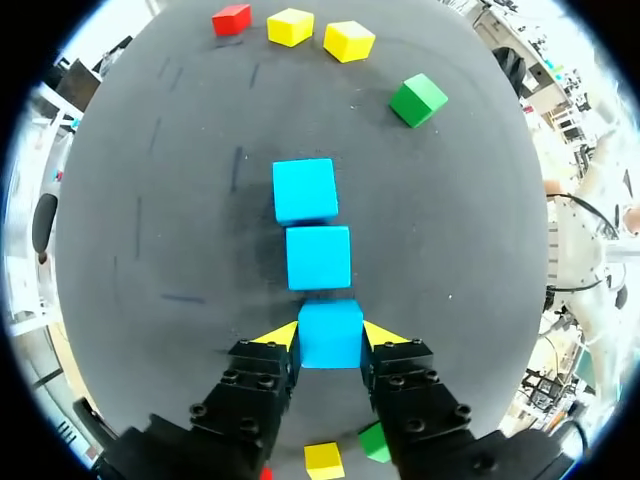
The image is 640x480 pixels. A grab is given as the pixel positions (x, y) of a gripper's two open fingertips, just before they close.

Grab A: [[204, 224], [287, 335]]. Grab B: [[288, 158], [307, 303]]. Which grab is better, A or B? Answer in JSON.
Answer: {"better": "B", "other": "misses"}

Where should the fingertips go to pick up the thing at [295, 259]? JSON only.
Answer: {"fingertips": [[264, 236], [355, 219]]}

